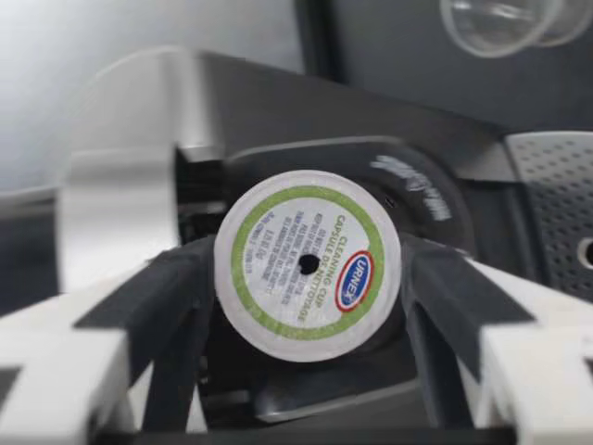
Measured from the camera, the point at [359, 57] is 0.564m away.
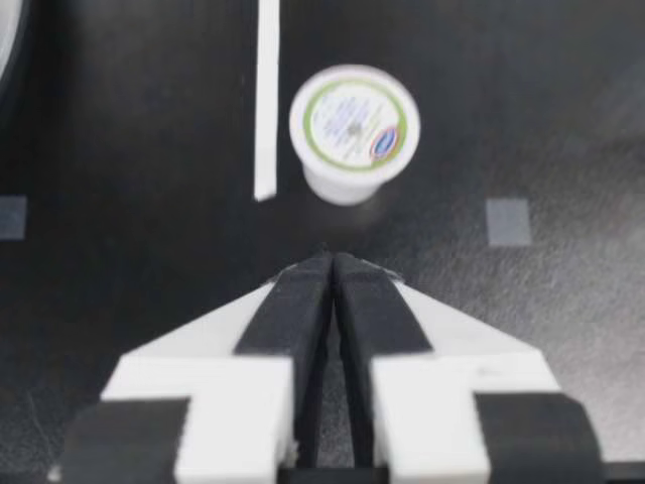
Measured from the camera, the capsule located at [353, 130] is 0.245m away.
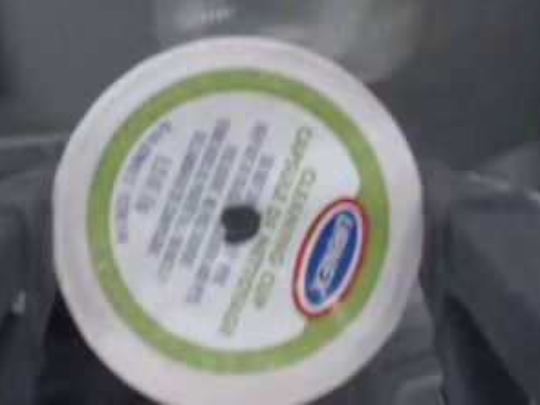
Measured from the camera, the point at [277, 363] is 0.123m away.
